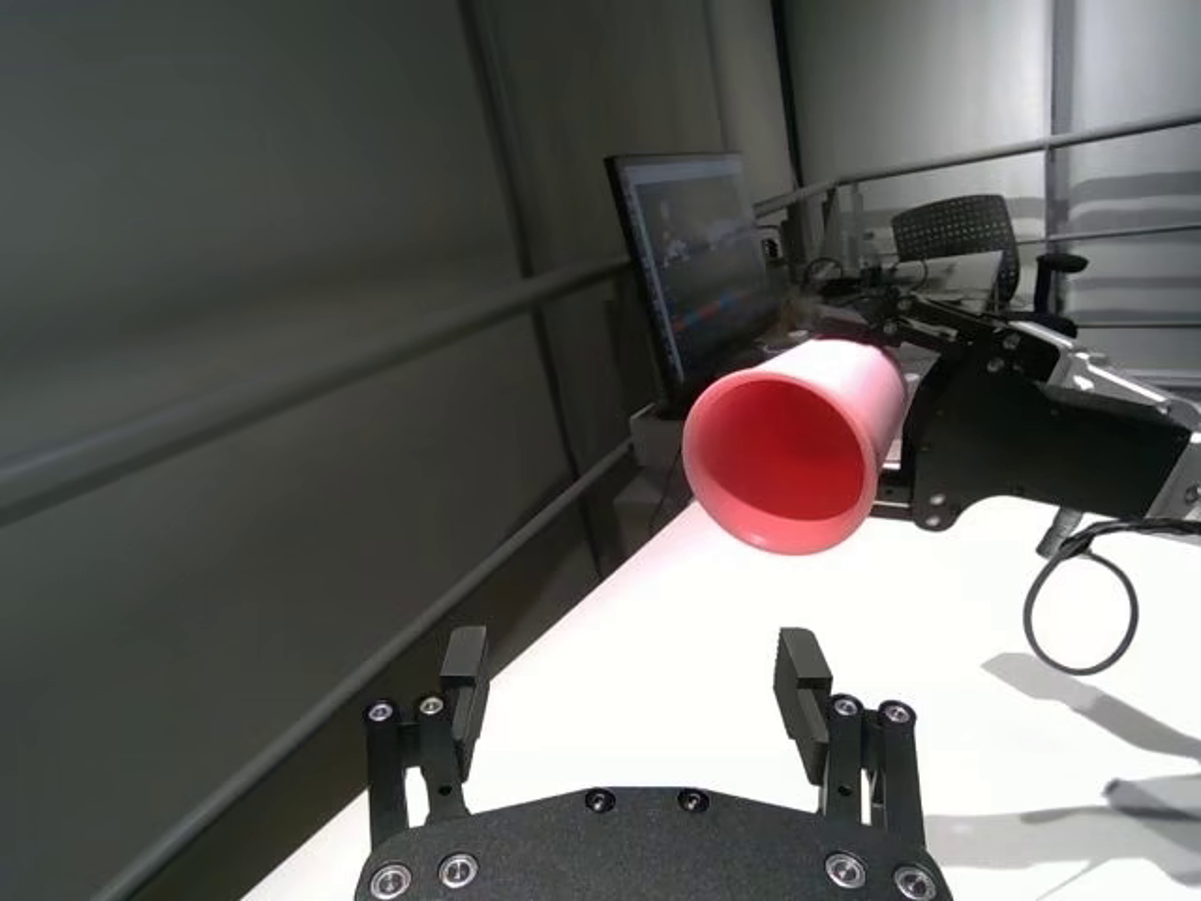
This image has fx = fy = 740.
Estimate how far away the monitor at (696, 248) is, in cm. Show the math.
True size ≈ 34.5 cm
Endpoints: (672, 157), (725, 356)
Apparent size = √((725 − 672)² + (356 − 157)²) = 206 px
Depth = focal length × true size / apparent size = 740 × 34.5 / 206 = 123.9 cm
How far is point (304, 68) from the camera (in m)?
1.020
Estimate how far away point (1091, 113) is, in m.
2.498
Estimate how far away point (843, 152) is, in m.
3.018
